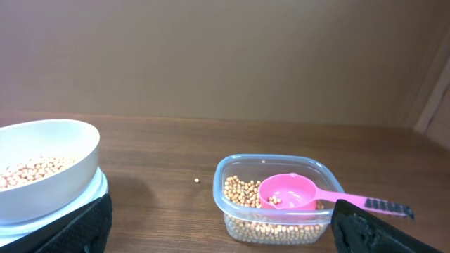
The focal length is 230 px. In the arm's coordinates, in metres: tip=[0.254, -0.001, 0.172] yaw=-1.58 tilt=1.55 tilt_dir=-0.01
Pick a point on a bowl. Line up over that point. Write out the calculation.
Bowl: at (58, 138)
Spot straight below the gripper: below the image
Gap right in the image ≈ -0.252 m
Gap up in the image ≈ 0.237 m
Image right, in the arm's axes = (cos(yaw), sin(yaw)) = (cos(-1.58), sin(-1.58)) = (-0.009, -1.000)
Image up, in the arm's axes = (-sin(yaw), cos(yaw)) = (1.000, -0.009)
Move = gap right × image right + gap up × image up = -0.252 × (-0.009, -1.000) + 0.237 × (1.000, -0.009) = (0.239, 0.250) m
Goal = tip + move = (0.254, -0.001) + (0.239, 0.250) = (0.493, 0.249) m
Distance to move = √(0.239² + 0.250²) = 0.346 m
Already lined up (within 0.02 m)? 0.346 ≥ 0.02, so no
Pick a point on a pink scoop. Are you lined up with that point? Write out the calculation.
Pink scoop: at (294, 189)
Spot straight below the gripper: below the image
Gap right in the image ≈ 0.104 m
Gap up in the image ≈ 0.178 m
Image right, in the arm's axes = (cos(yaw), sin(yaw)) = (cos(-1.58), sin(-1.58)) = (-0.009, -1.000)
Image up, in the arm's axes = (-sin(yaw), cos(yaw)) = (1.000, -0.009)
Move = gap right × image right + gap up × image up = 0.104 × (-0.009, -1.000) + 0.178 × (1.000, -0.009) = (0.177, -0.106) m
Goal = tip + move = (0.254, -0.001) + (0.177, -0.106) = (0.431, -0.107) m
Distance to move = √(0.177² + (-0.106)²) = 0.206 m
Lined up (within 0.02 m)? 0.206 ≥ 0.02, so no
